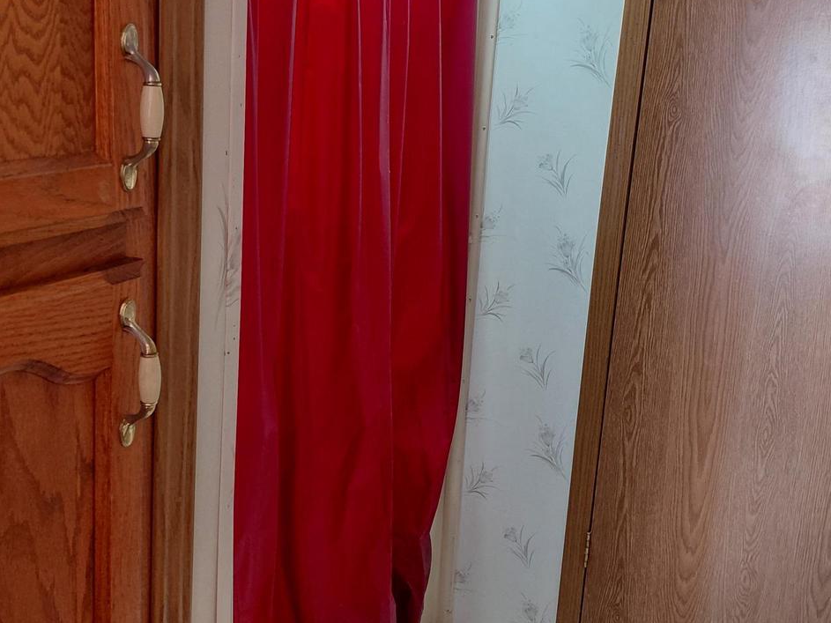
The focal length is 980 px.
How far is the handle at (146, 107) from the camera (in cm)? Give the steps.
Edges: (132, 23), (131, 192)
Physical size ≈ 12.4 cm
Size in the image = √((132 − 131)² + (192 − 23)²) = 169 px
Depth = focal length × physical size ÷ size in the image = 980 × 12.4 ÷ 169 = 71.9 cm
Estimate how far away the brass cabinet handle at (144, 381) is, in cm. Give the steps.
Edges: (129, 300), (130, 447)
Physical size ≈ 11.4 cm
Size in the image = √((130 − 129)² + (447 − 300)²) = 147 px
Depth = focal length × physical size ÷ size in the image = 980 × 11.4 ÷ 147 = 76.0 cm
